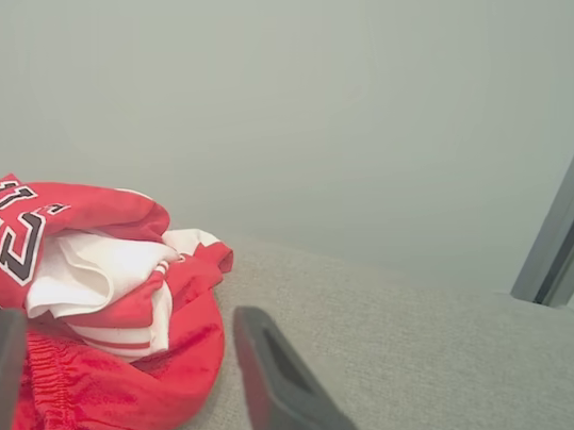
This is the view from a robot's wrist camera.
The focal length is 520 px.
1. Which sits closer to the camera, the point at (x=420, y=376) or the point at (x=71, y=77), in this frame?
The point at (x=420, y=376)
2. How far does the point at (x=568, y=212) lie from the point of view of this shot? [centimetres] A rough figure will do.
77cm
3. How much distance separates the camera from the point at (x=178, y=108)? [centimetres] A rough figure will do.
81cm
4. Tell me which of the point at (x=392, y=134) and the point at (x=536, y=368) sits nearer to the lens.
The point at (x=536, y=368)
5. how far the point at (x=536, y=368) from the point at (x=392, y=134)
[centimetres] A rough figure will do.
43cm
6. How far away from the viewer does the point at (x=278, y=295) sit? [centimetres] A rough figure will do.
43cm
7. Measure the straight-line distance from the point at (x=420, y=376) to the point at (x=278, y=295). [centimetres] A rough figure will do.
12cm
